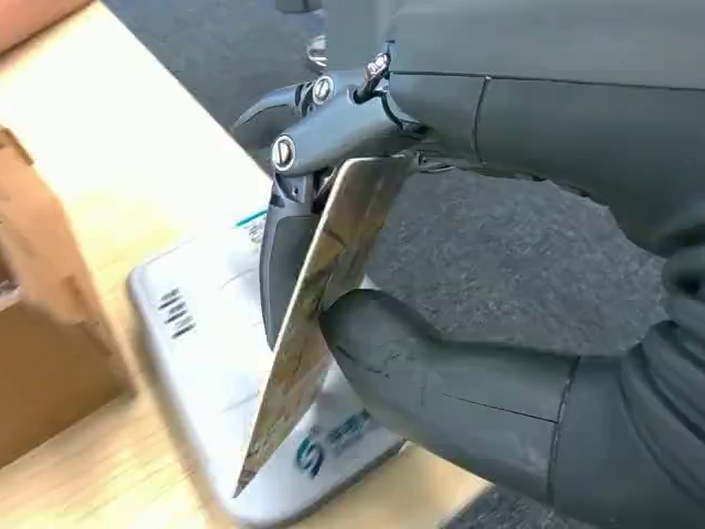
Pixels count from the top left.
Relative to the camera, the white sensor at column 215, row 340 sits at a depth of 0.180 m.
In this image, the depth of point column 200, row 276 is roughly 0.199 m.
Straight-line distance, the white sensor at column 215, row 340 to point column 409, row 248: 1.106 m.
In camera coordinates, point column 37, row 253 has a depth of 0.176 m.
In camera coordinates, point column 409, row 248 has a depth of 1.265 m.
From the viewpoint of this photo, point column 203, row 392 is 0.168 m away.
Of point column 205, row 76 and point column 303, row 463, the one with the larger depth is point column 205, row 76.
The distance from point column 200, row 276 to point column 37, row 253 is 0.061 m.
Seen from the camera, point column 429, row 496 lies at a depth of 0.170 m.
